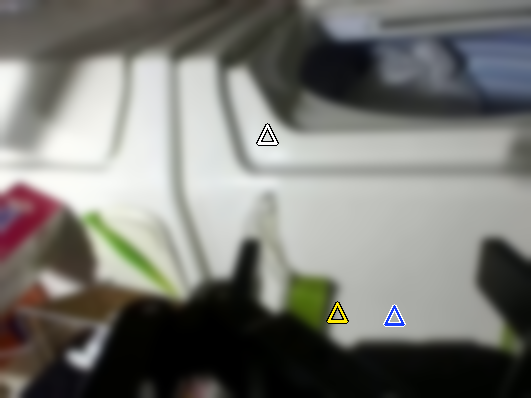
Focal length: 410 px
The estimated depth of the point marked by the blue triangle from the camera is 55 cm.
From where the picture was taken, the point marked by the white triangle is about 48 cm away.
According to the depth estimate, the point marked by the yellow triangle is 58 cm from the camera.
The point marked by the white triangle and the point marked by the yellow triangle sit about 28 cm from each other.
